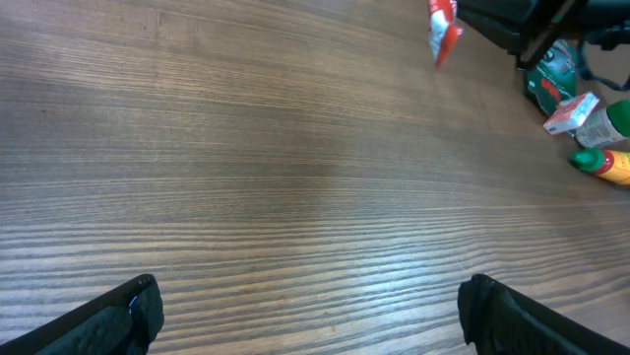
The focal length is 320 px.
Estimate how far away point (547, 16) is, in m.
0.233
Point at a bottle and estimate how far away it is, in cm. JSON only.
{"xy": [604, 163], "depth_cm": 52.9}
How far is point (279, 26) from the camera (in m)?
0.389
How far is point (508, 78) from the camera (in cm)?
58.1
